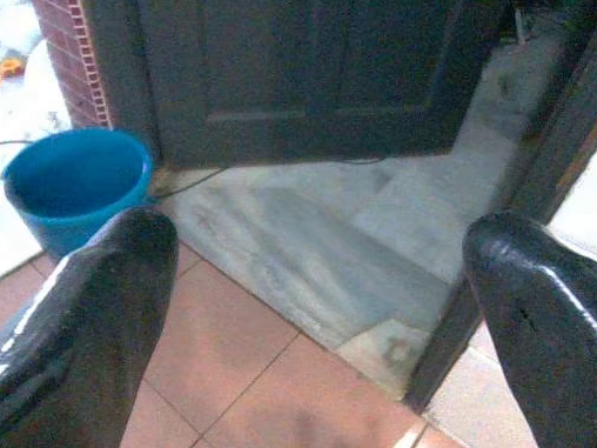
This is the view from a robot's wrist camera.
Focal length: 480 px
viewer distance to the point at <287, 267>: 106.3 cm
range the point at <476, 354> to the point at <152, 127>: 85.1 cm
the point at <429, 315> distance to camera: 101.2 cm
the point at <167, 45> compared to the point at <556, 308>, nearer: The point at <556, 308>
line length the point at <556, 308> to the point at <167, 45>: 104.0 cm
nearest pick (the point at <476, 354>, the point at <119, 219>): The point at <119, 219>
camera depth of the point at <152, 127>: 112.3 cm
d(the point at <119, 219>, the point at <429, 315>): 99.2 cm
